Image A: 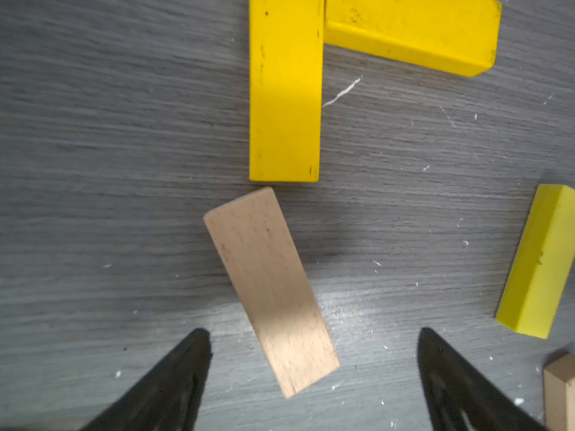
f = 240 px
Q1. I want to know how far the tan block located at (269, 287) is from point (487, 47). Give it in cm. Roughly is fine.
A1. 15

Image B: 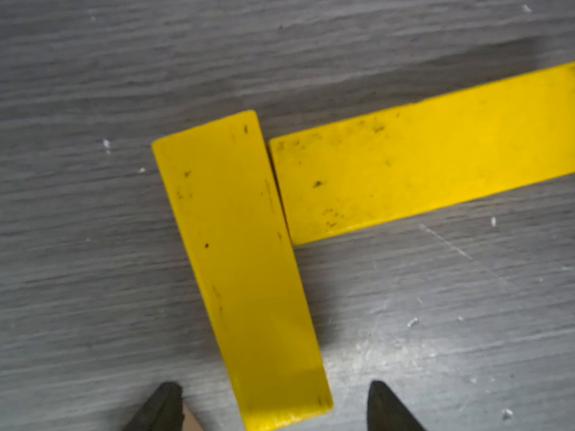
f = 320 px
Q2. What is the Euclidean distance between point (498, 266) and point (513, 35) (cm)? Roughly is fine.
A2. 7

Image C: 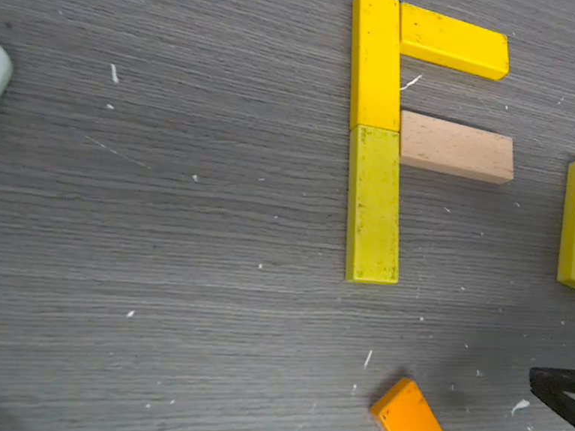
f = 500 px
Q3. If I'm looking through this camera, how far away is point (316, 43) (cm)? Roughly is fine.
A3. 32

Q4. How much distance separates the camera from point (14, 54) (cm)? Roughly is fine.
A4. 27

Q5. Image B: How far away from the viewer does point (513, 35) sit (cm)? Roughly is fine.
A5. 10

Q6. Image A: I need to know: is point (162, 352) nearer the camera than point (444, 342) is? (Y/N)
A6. N

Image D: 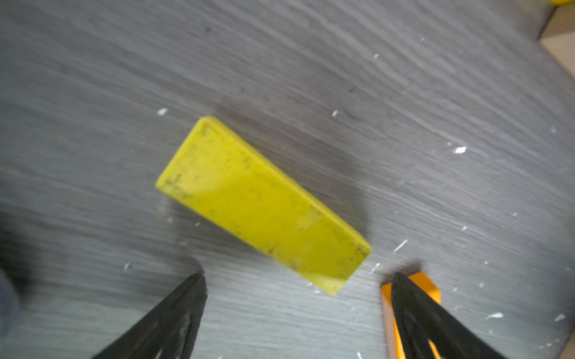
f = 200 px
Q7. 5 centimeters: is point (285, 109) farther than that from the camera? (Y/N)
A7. Y

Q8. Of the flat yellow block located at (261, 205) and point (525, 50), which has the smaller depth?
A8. flat yellow block located at (261, 205)

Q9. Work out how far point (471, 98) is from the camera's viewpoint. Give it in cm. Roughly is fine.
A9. 10

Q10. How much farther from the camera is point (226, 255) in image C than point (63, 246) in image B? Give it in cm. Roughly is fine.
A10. 18

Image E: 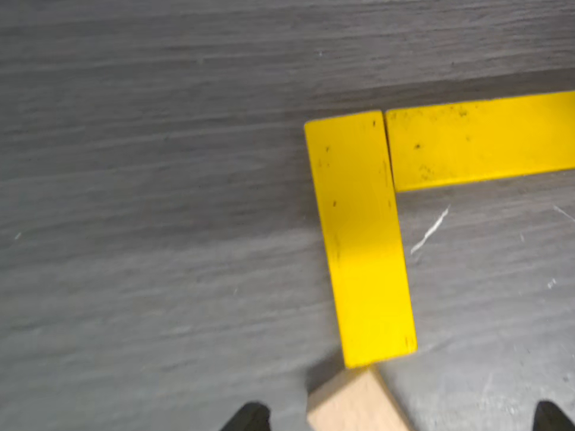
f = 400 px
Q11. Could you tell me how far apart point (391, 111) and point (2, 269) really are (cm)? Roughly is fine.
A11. 15

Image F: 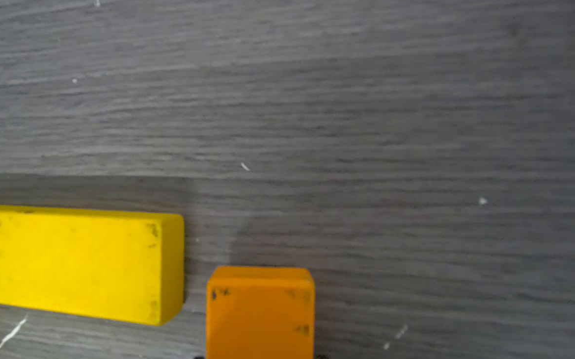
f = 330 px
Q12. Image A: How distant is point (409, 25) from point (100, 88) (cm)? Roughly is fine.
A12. 13

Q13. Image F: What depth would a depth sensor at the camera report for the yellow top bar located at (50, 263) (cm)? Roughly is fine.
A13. 10

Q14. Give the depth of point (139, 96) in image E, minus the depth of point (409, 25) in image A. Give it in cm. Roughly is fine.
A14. 7

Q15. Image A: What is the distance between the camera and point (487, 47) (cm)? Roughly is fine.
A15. 11

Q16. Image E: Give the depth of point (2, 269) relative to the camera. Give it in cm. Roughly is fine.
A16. 18

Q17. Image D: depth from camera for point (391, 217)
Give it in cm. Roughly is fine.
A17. 11

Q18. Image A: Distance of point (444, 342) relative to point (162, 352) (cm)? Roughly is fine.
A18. 11

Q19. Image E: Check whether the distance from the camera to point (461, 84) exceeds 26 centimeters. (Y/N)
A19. N

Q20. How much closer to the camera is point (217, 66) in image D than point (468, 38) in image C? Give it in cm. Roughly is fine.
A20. 27

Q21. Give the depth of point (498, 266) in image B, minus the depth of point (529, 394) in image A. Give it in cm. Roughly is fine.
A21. -5

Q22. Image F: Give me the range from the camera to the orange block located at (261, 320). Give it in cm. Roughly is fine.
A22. 8

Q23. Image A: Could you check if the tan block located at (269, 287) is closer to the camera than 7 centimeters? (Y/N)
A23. N

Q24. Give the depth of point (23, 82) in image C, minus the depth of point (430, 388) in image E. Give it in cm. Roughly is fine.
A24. 10

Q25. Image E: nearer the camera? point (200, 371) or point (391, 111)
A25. point (391, 111)

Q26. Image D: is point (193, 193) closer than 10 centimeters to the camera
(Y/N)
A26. Y

